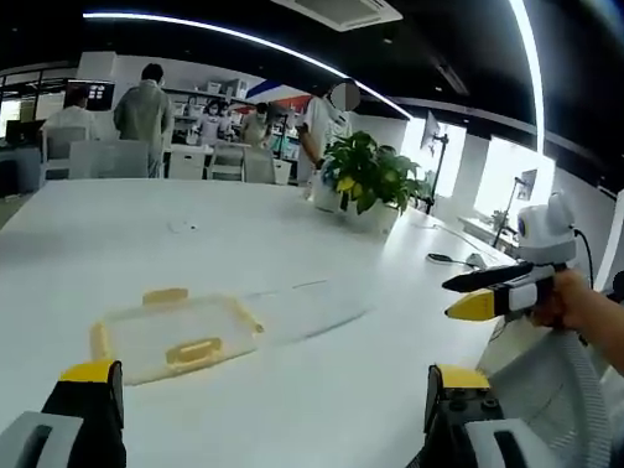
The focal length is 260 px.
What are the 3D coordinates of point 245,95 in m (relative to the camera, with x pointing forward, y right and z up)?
(6.053, -1.626, 3.657)

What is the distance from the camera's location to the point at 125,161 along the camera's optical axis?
3.568 feet

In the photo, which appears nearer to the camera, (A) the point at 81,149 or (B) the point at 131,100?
(A) the point at 81,149

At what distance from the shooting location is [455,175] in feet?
18.063

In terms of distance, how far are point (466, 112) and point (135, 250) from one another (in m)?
6.585

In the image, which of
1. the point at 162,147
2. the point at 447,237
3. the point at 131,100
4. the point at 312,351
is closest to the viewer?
the point at 312,351

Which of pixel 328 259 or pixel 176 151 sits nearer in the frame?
pixel 328 259

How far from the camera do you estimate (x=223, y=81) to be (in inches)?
215.69

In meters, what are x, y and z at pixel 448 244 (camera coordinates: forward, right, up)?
(1.131, 0.658, -0.043)

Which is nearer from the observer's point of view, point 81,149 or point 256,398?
point 256,398

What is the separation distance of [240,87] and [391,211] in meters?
6.609

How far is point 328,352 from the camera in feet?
1.001

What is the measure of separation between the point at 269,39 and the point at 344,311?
211.57 inches

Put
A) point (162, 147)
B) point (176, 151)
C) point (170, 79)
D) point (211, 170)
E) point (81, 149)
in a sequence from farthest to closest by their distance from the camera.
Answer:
1. point (170, 79)
2. point (211, 170)
3. point (176, 151)
4. point (162, 147)
5. point (81, 149)

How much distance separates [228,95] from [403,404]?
6742 mm

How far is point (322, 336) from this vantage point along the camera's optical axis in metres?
0.332

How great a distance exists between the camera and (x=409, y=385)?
273mm

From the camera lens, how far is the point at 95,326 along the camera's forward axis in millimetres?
212

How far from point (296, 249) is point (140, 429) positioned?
1.604 feet

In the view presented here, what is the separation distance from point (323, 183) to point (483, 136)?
19.534 ft

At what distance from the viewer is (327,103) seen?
1.749 m

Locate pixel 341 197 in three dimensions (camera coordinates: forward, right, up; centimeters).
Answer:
(106.2, 12.0, 14.9)

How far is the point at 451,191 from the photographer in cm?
559.7
